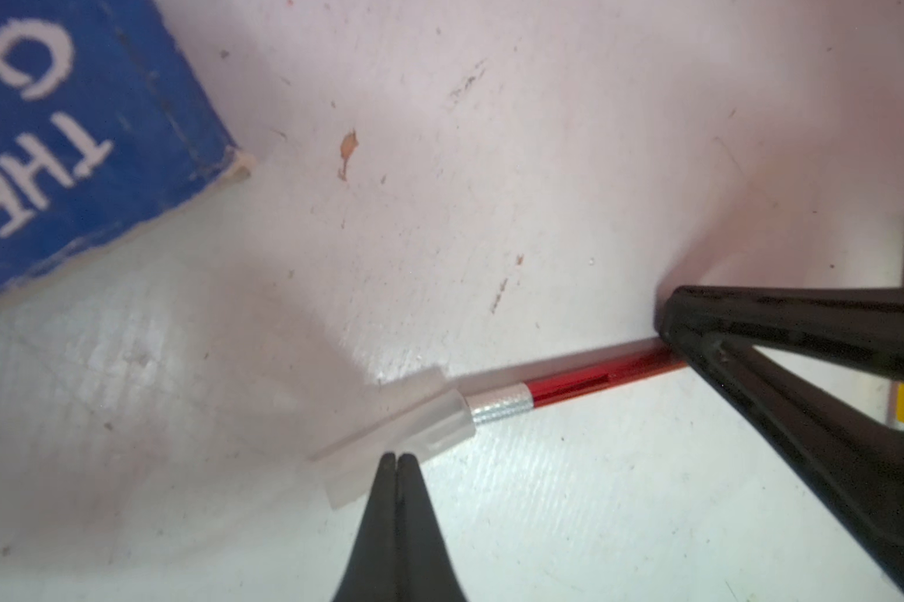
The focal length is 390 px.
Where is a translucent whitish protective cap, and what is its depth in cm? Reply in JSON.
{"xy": [434, 426], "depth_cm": 11.0}
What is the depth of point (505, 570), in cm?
12.8
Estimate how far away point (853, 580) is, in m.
0.20
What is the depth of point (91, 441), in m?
0.09
